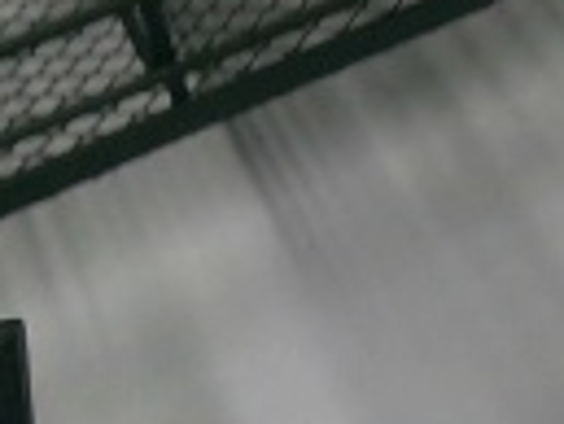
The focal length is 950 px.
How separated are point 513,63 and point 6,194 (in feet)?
0.30

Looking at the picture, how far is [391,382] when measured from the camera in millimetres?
142

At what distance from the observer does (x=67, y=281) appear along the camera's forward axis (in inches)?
6.34

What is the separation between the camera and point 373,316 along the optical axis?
0.15 meters

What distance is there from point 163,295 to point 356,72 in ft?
0.18

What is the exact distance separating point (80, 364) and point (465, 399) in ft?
0.20

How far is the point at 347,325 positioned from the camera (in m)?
0.15

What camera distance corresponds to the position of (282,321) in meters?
0.15

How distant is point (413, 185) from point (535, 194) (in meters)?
0.02

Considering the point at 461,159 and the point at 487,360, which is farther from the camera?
the point at 461,159

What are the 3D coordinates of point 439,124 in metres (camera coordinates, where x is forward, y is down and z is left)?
(0.167, -0.015, -0.028)

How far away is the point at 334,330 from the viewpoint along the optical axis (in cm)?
14.8

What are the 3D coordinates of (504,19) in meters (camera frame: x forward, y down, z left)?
(0.178, -0.036, -0.042)

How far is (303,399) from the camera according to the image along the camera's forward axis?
0.14 m

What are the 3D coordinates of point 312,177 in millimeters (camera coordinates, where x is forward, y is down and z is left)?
(165, -6, -6)

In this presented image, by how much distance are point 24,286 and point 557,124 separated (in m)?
0.09

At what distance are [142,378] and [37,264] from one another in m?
0.03

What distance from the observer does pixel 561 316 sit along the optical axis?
143 millimetres

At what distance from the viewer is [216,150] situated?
17.1cm

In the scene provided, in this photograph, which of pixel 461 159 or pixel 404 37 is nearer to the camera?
pixel 404 37
